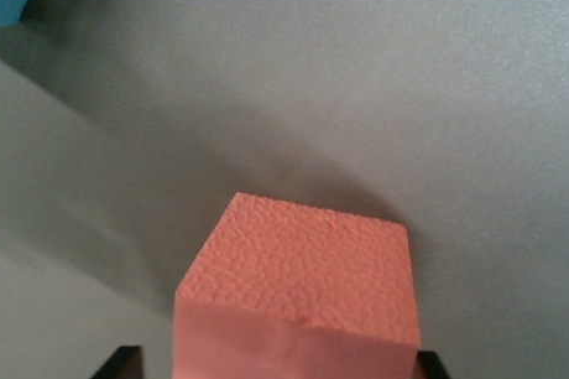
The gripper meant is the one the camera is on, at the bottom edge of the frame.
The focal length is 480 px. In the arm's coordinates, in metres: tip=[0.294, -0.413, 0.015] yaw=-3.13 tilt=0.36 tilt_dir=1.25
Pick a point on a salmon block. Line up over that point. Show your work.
Salmon block: pixel (298, 327)
Where the gripper would land: (278, 376)
Offset right in the image ≈ 0.014 m
Offset up in the image ≈ 0.050 m
Image right, in the arm's axes = (cos(yaw), sin(yaw)) = (cos(-3.13), sin(-3.13)) = (-1.000, -0.012)
Image up, in the arm's axes = (-sin(yaw), cos(yaw)) = (0.012, -1.000)
Move = offset right × image right + offset up × image up = 0.014 × (-1.000, -0.012) + 0.050 × (0.012, -1.000) = (-0.013, -0.050) m
Target = tip + move = (0.294, -0.413) + (-0.013, -0.050) = (0.281, -0.463) m
Distance to move = √((-0.013)² + (-0.050)²) = 0.052 m
Already lined up (within 0.02 m)? 0.052 ≥ 0.02, so no
